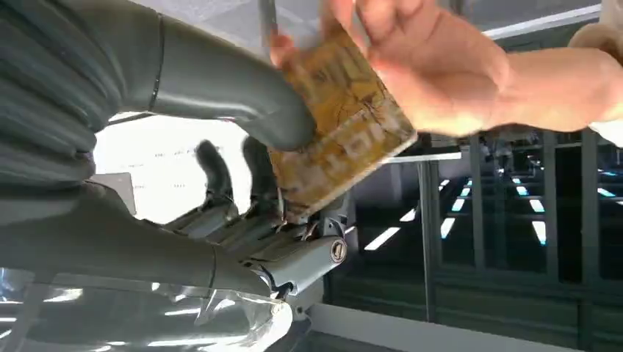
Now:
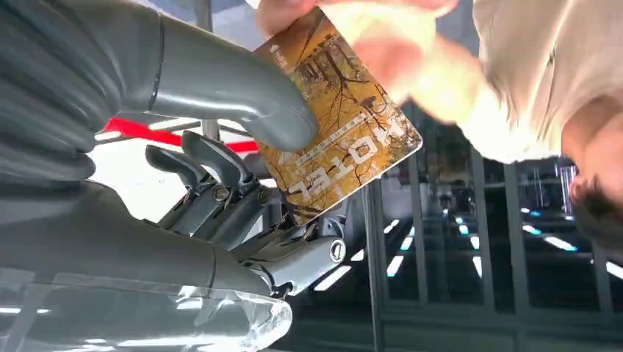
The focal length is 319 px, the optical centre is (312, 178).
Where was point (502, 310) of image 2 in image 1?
[567, 279]
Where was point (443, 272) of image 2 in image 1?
[501, 236]
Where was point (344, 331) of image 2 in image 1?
[396, 290]
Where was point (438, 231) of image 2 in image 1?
[496, 192]
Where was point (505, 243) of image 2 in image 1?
[574, 206]
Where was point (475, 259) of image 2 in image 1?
[537, 223]
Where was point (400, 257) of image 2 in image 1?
[452, 219]
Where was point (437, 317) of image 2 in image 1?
[492, 280]
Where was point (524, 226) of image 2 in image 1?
[598, 189]
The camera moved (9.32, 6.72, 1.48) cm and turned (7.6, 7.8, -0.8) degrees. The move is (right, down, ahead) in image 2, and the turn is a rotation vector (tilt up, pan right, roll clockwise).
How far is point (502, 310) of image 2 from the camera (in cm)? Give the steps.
Same point in image 1: (567, 279)
Lens distortion: small
Corrected for the turn = (567, 279) rotated by (-7.6, -7.8, 0.8) degrees = (511, 319)
Shift in x = 511 - 502 = 9 px, too small to triangulate
Depth ≈ 309.4 cm
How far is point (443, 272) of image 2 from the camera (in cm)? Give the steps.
Same point in image 1: (501, 236)
Lens distortion: small
Corrected for the turn = (501, 236) rotated by (-7.6, -7.8, 0.8) degrees = (450, 278)
Shift in x = 450 - 443 = 7 px, too small to triangulate
Depth ≈ 334.3 cm
